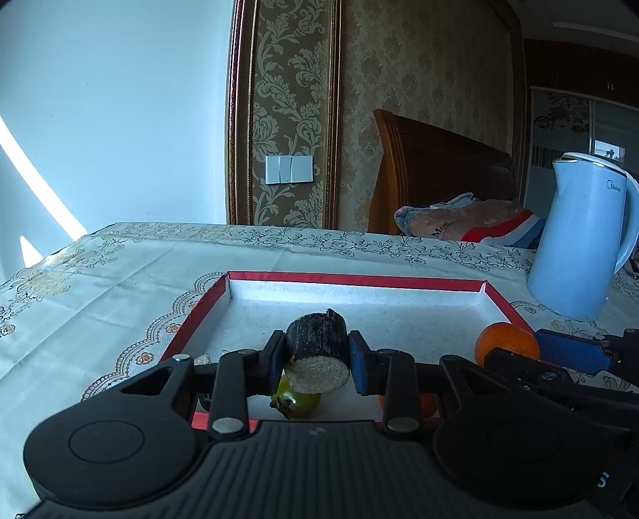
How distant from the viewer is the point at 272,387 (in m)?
0.10

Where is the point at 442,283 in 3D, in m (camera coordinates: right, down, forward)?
(0.149, 0.021, 0.330)

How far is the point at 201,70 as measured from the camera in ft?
2.22

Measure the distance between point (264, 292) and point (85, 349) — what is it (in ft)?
0.69

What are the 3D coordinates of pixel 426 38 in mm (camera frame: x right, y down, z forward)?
(576, -1193, 1147)

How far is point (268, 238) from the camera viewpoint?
0.56 metres

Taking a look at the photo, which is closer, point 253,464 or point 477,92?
point 253,464

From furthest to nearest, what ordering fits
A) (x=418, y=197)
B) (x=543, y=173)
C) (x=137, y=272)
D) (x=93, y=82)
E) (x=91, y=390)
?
(x=543, y=173) → (x=418, y=197) → (x=93, y=82) → (x=137, y=272) → (x=91, y=390)

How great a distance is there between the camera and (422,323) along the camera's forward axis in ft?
0.99

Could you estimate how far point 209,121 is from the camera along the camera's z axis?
74.6 cm

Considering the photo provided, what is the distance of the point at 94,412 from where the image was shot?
5.2cm

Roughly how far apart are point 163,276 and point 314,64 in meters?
0.85

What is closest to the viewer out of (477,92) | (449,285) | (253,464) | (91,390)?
(253,464)

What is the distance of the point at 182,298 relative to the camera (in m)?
0.33

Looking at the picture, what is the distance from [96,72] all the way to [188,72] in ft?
0.94

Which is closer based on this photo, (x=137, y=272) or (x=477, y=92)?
(x=137, y=272)

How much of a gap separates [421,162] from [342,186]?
0.40 meters

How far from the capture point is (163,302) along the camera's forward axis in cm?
32.1

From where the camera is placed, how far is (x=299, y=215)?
1.00m

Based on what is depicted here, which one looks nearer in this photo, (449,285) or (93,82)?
(449,285)

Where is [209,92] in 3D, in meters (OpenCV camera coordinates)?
(-0.304, -0.495, 0.713)

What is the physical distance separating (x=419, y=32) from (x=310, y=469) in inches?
67.12

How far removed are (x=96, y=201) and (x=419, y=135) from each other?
4.234 feet
